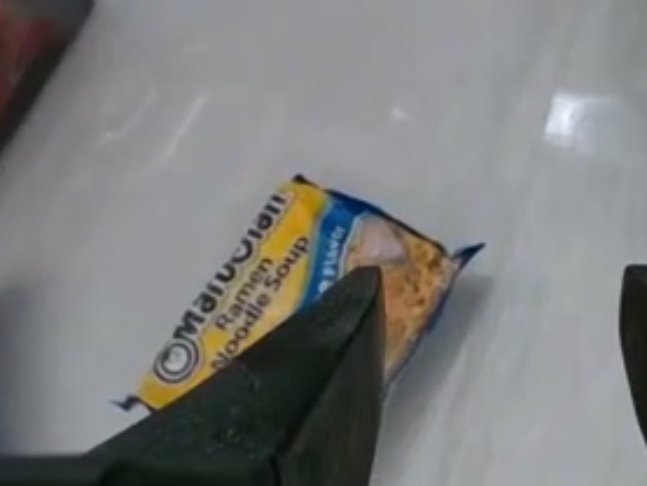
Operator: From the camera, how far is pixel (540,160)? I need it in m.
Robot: Its depth is about 0.360 meters.
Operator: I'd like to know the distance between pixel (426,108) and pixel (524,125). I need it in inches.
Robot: The distance is about 2.1 inches.
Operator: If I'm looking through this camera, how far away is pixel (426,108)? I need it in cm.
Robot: Looks like 39.4 centimeters.
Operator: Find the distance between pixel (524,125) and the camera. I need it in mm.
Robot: It's 371 millimeters away.
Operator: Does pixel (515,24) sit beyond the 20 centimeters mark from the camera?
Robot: yes
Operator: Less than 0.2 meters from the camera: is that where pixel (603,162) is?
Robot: no
